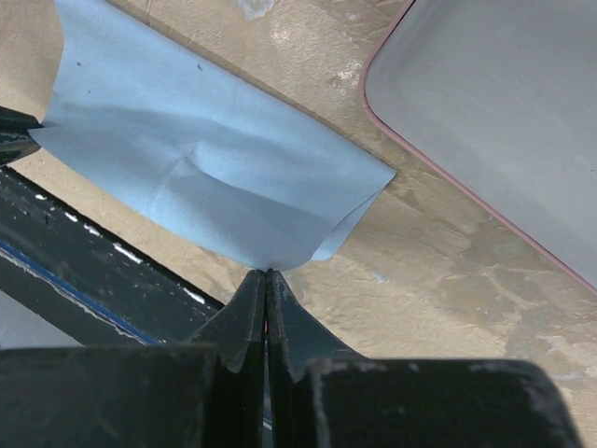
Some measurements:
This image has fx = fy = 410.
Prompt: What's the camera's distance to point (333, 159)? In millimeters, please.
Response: 148 mm

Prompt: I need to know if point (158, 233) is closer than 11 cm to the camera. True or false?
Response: False

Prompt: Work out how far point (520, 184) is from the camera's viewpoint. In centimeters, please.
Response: 13.4 cm

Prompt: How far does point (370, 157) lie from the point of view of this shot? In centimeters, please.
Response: 14.5 cm

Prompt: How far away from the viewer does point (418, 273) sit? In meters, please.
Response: 0.166 m

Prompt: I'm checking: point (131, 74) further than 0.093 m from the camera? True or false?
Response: True

